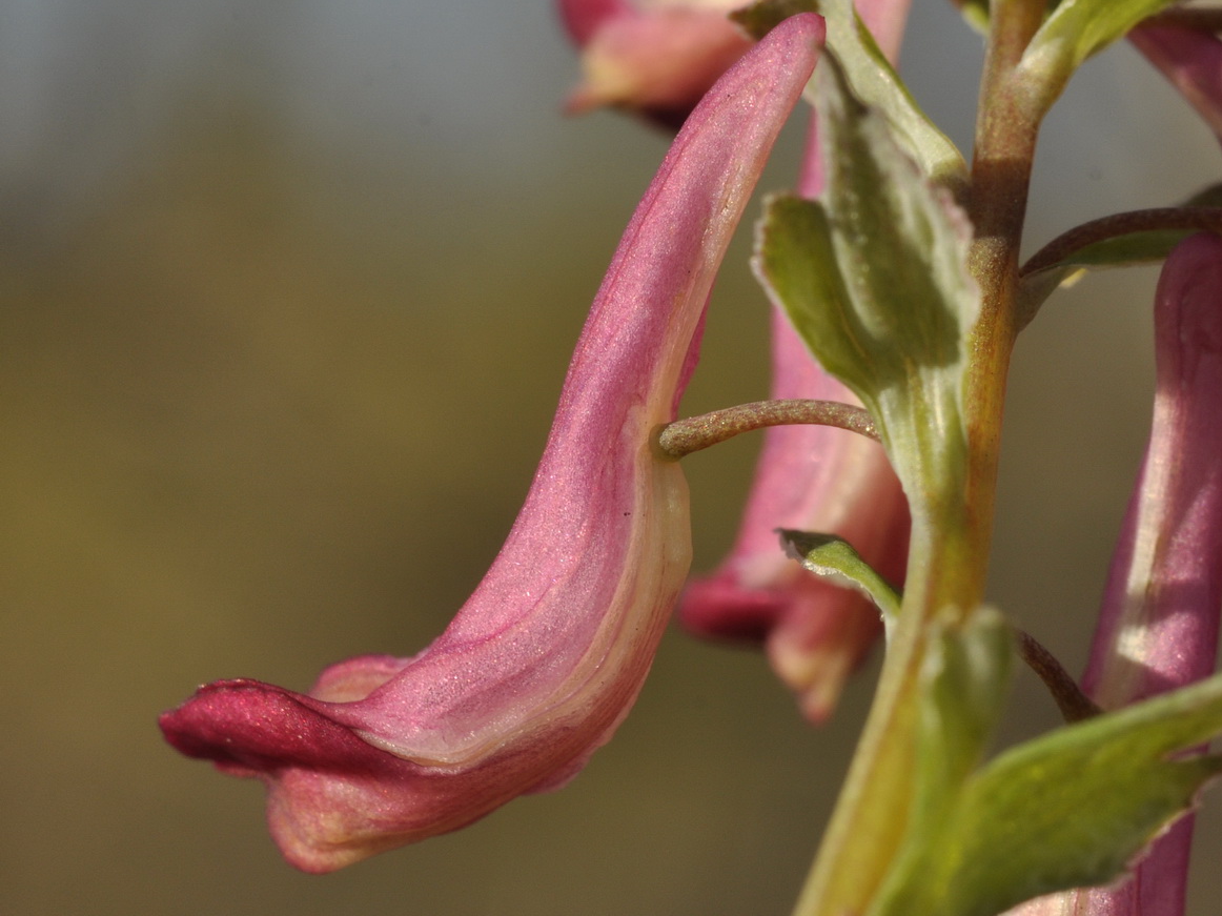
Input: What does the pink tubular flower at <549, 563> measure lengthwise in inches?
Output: 0.9
